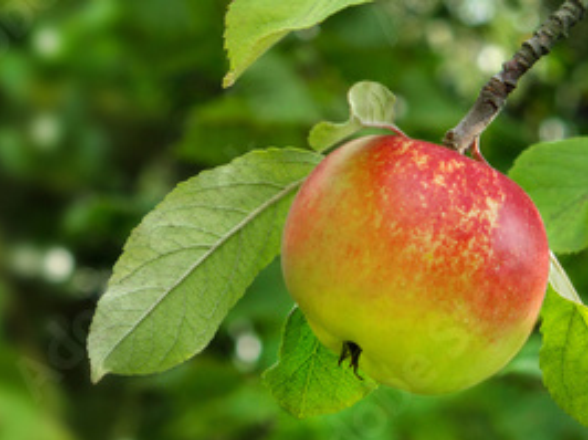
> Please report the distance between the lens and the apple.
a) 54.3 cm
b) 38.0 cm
b
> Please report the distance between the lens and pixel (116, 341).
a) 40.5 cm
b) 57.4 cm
a
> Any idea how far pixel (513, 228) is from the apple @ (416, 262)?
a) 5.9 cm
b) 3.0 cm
b
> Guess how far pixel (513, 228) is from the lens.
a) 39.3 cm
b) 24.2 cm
a
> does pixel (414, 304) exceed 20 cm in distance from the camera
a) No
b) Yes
b
